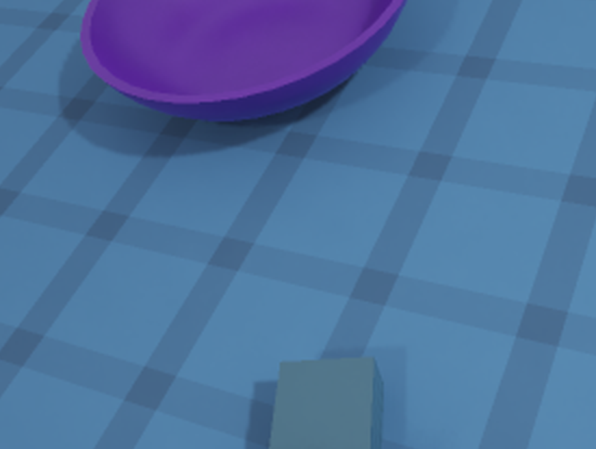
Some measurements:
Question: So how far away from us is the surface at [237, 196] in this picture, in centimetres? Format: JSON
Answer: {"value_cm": 21.6}

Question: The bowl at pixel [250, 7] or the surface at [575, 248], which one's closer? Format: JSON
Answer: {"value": "surface at [575, 248]"}

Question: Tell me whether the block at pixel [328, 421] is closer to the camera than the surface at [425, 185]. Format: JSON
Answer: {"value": true}

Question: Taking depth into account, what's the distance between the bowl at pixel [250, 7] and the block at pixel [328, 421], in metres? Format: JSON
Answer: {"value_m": 0.169}

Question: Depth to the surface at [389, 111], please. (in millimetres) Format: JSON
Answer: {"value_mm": 223}

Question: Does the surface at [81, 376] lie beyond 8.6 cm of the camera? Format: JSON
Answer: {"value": true}

